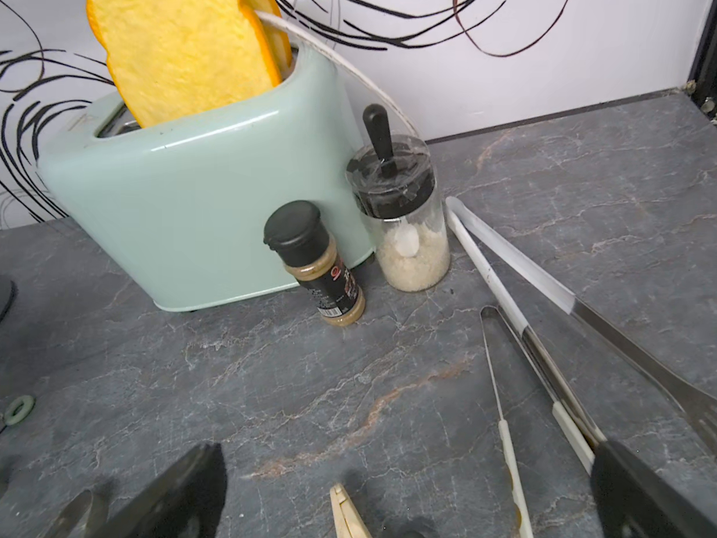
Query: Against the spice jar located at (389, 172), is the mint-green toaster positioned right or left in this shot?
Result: left
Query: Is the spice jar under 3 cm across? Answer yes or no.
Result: No.
